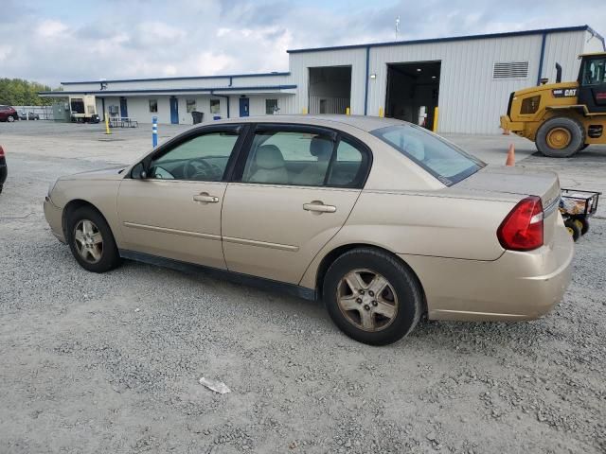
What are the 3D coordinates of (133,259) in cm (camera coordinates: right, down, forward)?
(-158, 31, 445)

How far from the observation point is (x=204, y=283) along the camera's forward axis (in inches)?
173

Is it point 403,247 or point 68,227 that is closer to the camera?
point 403,247

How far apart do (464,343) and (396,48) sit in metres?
28.7

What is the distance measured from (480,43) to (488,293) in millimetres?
27087

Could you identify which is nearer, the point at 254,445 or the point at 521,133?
the point at 254,445

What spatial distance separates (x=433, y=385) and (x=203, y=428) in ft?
4.40

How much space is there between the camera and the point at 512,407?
8.54 feet

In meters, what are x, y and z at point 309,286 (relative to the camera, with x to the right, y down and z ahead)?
(0.04, 0.42, 3.41)

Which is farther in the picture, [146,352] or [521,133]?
[521,133]

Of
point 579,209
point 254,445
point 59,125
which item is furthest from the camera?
point 59,125

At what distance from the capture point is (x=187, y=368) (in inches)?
118

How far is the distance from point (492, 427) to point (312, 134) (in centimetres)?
219

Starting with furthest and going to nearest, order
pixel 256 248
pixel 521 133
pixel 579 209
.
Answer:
pixel 521 133, pixel 579 209, pixel 256 248

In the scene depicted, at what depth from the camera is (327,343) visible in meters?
3.30

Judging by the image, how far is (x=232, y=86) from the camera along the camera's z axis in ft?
128

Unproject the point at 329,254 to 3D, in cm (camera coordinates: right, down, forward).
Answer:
(19, 19, 329)

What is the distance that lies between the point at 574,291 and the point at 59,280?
462 centimetres

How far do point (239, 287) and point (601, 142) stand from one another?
13.6m

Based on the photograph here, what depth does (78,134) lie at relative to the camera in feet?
88.8

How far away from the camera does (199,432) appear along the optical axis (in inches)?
95.6

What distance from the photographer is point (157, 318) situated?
369 centimetres

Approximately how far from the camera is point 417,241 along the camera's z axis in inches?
114
